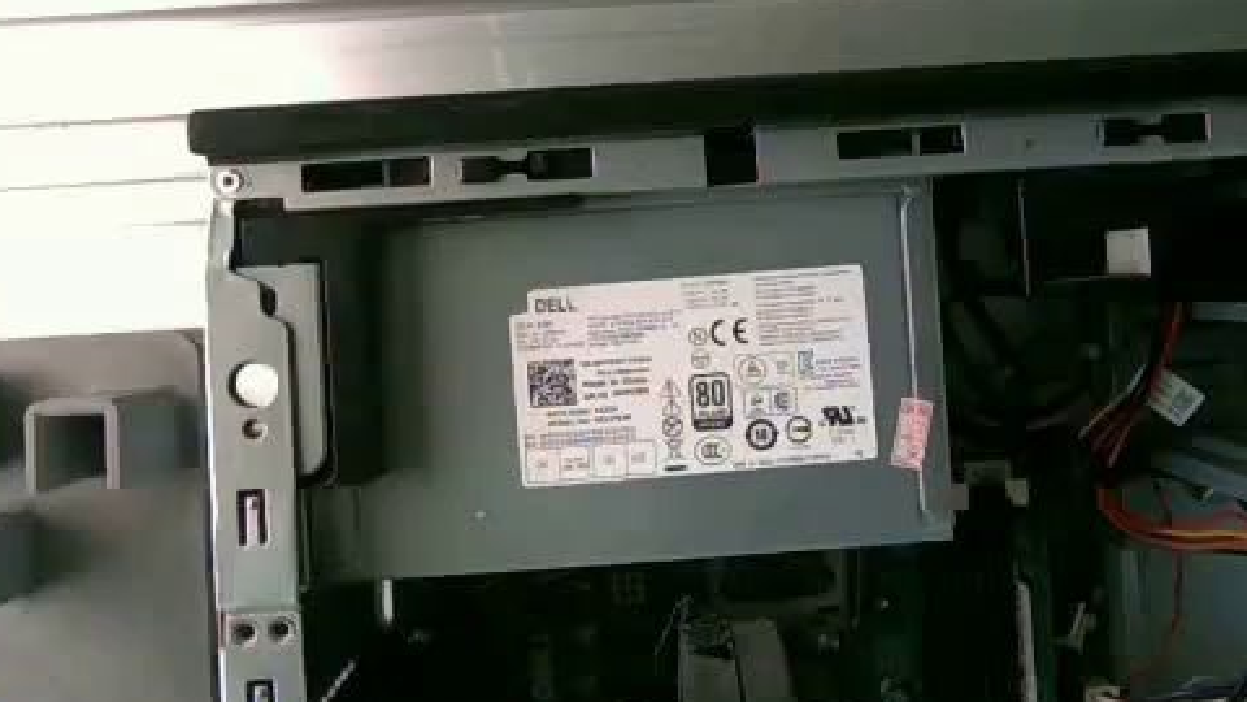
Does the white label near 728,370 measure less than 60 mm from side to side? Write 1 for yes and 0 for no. 1
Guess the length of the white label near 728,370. About 7.8 cm.
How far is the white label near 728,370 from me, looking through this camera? The depth is 22.5 cm.
